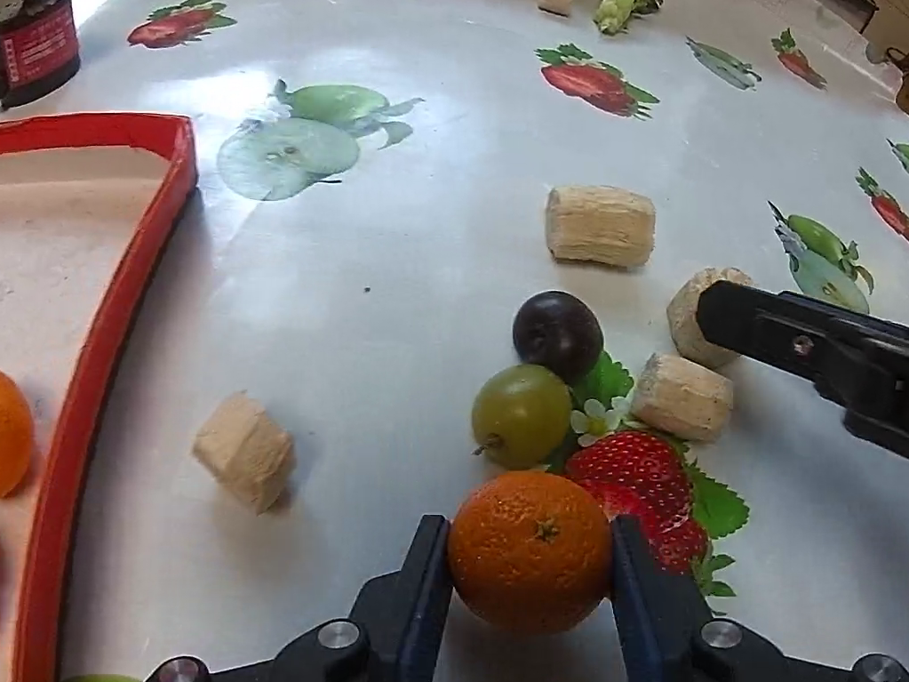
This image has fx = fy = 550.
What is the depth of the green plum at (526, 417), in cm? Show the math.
Actual span ≈ 2.6 cm
Edge pixels: (471, 417), (570, 417)
Span in the image = 570 − 471 = 99 px
Depth = focal length × actual span ÷ span in the image = 550 × 2.6 ÷ 99 = 14.4 cm
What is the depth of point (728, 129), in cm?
31.5
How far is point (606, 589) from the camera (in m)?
0.110
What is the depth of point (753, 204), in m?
0.269
